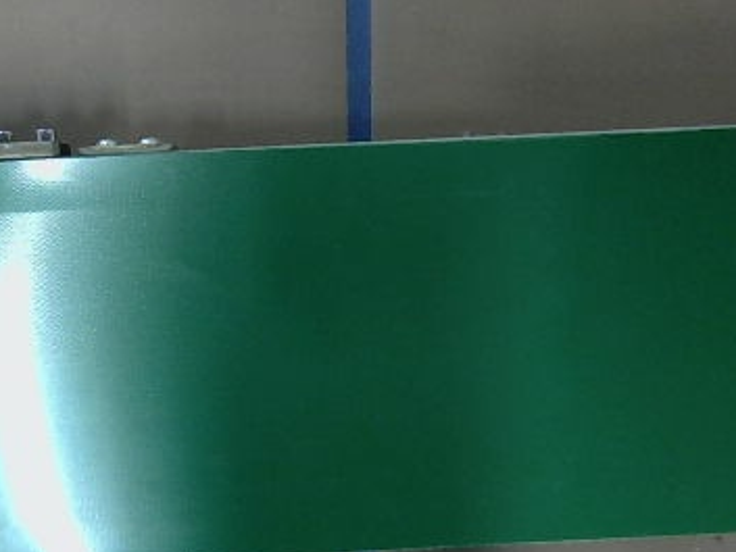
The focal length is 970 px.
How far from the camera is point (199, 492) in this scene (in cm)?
34.6

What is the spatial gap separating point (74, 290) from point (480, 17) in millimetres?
201

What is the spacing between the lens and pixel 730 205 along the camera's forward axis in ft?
1.184

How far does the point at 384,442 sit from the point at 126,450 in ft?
0.311

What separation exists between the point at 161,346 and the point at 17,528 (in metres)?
0.086

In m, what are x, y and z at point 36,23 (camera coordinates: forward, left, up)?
(0.390, 0.135, 0.103)

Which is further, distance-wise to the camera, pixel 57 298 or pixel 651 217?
pixel 651 217

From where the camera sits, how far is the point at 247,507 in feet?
1.145

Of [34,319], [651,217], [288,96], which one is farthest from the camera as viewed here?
[288,96]

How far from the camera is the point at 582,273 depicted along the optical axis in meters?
0.357

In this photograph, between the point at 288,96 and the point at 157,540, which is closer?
the point at 157,540

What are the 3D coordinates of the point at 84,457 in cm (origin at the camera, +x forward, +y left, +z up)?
(34.0, 10.3, -6.6)

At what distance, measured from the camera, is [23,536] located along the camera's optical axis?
339 mm

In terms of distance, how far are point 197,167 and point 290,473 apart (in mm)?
116

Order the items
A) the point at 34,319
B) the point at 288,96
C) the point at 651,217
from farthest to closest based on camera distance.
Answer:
the point at 288,96, the point at 651,217, the point at 34,319

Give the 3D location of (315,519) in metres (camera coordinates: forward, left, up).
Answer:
(0.353, 0.019, -0.090)

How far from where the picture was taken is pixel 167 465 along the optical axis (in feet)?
1.130

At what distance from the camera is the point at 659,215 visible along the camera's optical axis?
0.358 m

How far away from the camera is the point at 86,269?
335 mm

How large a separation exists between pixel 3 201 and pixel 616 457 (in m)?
0.240

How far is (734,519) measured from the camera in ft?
1.223

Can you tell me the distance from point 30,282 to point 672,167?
0.230m

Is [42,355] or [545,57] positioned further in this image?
[545,57]
